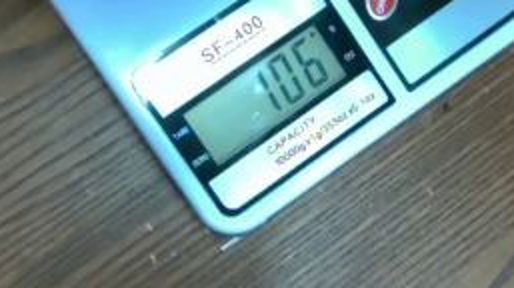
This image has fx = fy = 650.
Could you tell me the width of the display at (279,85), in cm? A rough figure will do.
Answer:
approximately 2 cm
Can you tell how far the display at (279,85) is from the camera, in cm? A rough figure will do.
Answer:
approximately 21 cm
